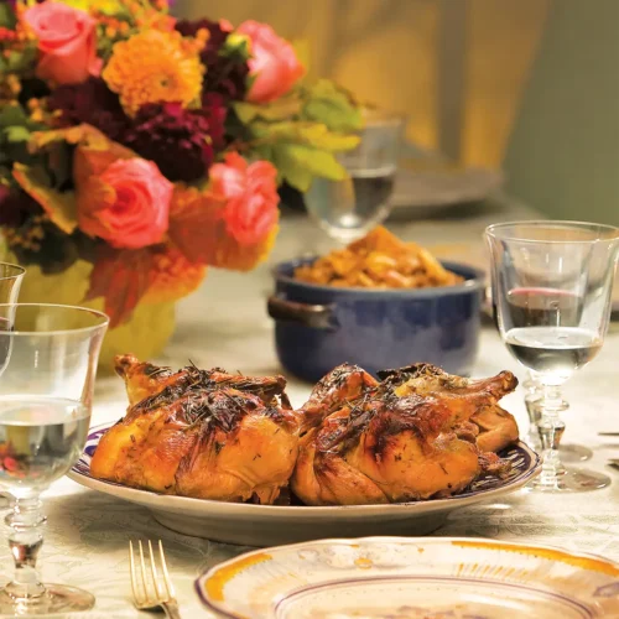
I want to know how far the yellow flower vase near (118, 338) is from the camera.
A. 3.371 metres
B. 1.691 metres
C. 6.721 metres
B
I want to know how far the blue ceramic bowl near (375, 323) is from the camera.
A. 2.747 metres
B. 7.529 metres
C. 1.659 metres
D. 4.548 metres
C
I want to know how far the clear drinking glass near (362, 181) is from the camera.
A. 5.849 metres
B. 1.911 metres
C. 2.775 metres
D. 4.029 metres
B
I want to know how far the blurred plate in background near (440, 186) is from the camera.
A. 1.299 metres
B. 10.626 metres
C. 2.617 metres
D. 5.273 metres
C
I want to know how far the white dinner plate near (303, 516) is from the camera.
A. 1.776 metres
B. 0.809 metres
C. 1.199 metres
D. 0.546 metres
C
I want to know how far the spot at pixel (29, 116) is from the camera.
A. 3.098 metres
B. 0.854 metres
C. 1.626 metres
C
